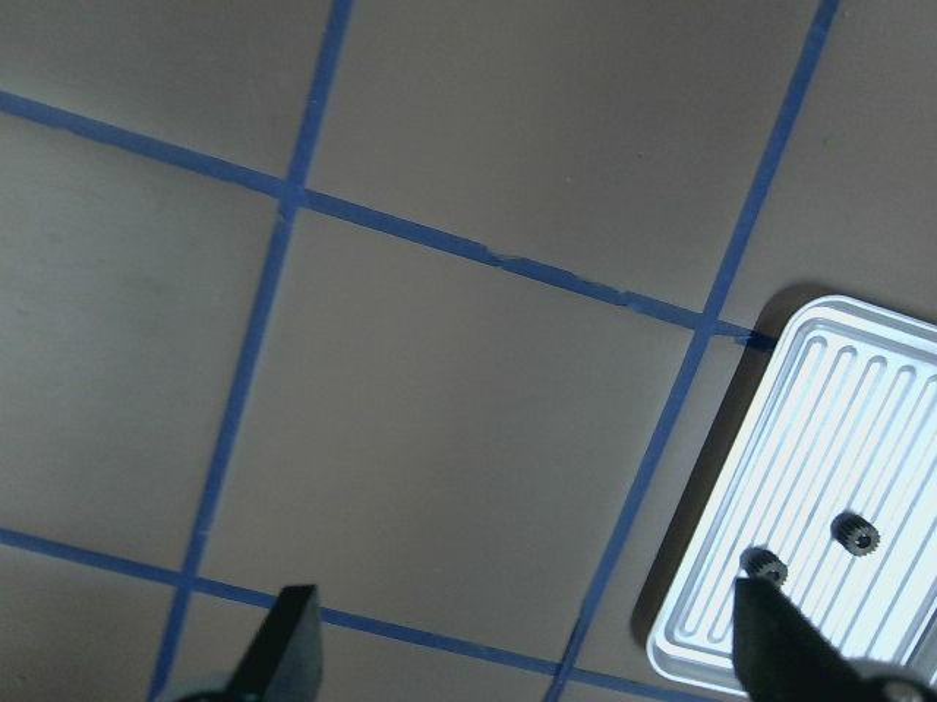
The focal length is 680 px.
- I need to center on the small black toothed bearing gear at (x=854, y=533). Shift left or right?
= right
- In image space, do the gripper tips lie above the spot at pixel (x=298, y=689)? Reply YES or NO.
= YES
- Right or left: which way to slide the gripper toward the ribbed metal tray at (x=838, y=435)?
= right
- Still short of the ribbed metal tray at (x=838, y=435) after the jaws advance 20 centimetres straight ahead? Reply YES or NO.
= YES
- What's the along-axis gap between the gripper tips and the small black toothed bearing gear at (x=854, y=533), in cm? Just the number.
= 24.9
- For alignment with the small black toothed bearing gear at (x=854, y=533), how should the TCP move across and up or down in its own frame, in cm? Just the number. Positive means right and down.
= [22.2, 8.2]
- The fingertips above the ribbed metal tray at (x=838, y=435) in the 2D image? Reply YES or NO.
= NO
